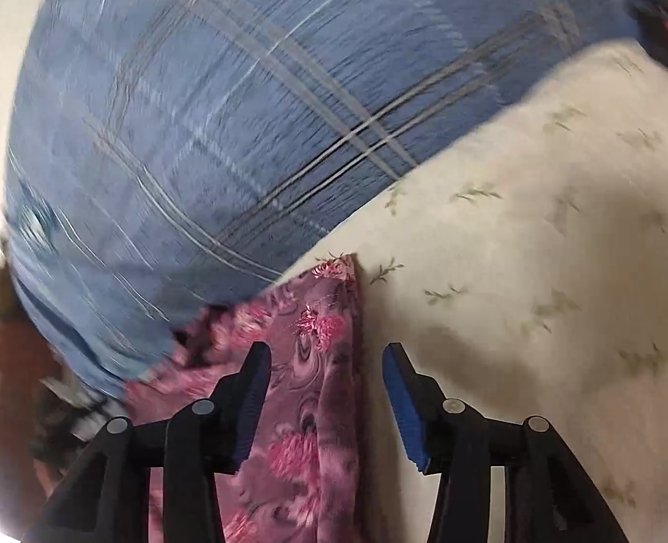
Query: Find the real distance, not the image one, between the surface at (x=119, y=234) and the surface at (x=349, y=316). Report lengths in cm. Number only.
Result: 24.0
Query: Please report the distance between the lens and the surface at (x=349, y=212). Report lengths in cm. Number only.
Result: 19.4
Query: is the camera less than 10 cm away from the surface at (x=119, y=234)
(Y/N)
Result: N
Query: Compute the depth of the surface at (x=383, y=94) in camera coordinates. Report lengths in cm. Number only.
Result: 14.0
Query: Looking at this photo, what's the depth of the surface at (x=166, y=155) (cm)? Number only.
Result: 18.2
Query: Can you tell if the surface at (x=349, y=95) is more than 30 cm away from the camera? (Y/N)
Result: N
